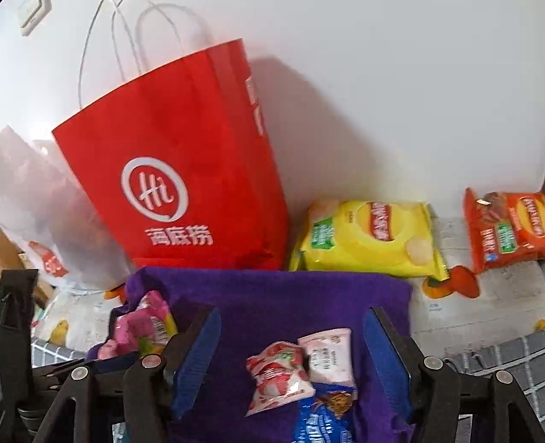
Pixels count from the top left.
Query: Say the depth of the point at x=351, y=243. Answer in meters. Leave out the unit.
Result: 0.288
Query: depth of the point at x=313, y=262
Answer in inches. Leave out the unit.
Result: 11.5
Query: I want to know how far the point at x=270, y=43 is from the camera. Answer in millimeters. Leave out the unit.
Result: 238
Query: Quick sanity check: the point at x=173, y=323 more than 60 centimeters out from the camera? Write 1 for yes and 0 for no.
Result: 0
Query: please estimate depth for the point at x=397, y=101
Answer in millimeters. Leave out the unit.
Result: 259
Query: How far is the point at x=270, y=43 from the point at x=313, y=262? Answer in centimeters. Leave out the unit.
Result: 25.1
